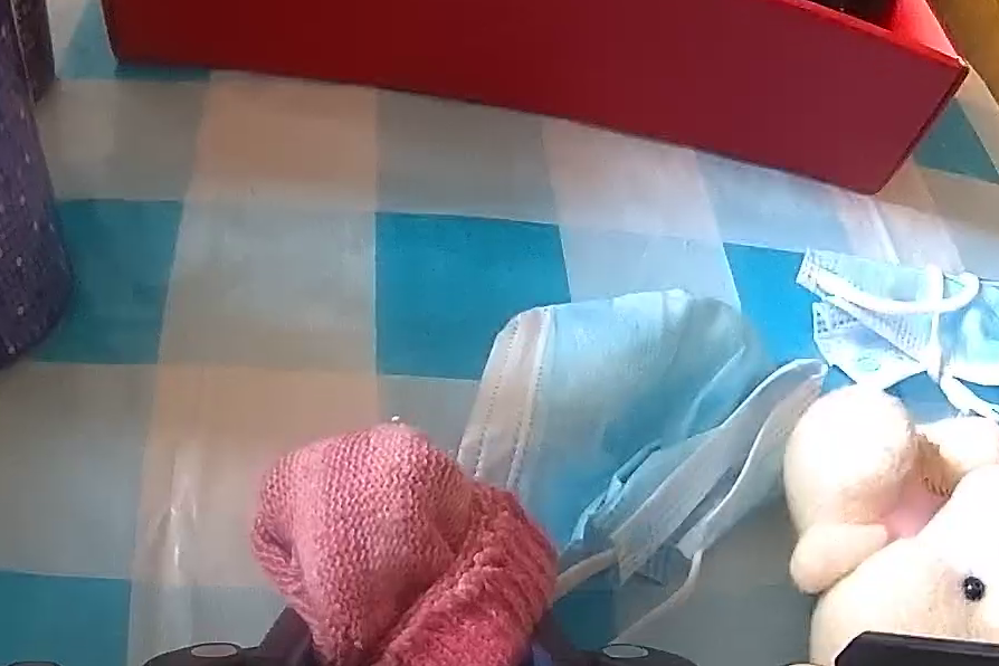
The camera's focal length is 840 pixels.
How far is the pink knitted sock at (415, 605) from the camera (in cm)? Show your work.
True span: about 3.9 cm
Edge pixels: (286, 600), (544, 610)
Span in pixels = sqrt((544 - 286)^2 + (610 - 600)^2) = 258 px
Distance = focal length * true span / span in pixels = 840 * 3.9 / 258 = 12.7 cm
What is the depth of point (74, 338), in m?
0.200
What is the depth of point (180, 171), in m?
0.232
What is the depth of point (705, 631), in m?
0.185
